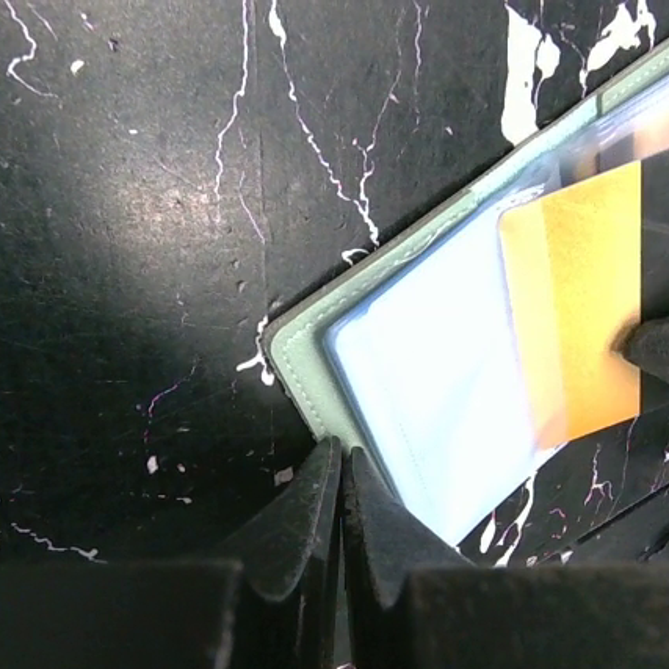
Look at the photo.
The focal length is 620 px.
Question: If I draw an arrow from the gold credit card @ [594, 298] to the gripper, does it point right or left?
Answer: left

Question: Would shoving the gold credit card @ [594, 298] rightward bring it closer to the middle of the picture?
Answer: no

